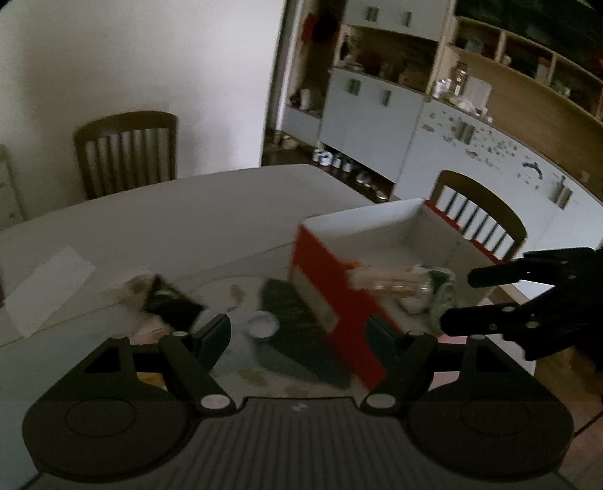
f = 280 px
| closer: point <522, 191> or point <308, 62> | point <522, 191> |
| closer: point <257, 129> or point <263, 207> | point <263, 207> |
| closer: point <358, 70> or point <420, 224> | point <420, 224> |
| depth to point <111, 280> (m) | 0.35 |
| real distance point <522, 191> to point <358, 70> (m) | 1.81 |
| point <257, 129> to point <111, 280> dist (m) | 1.23 |
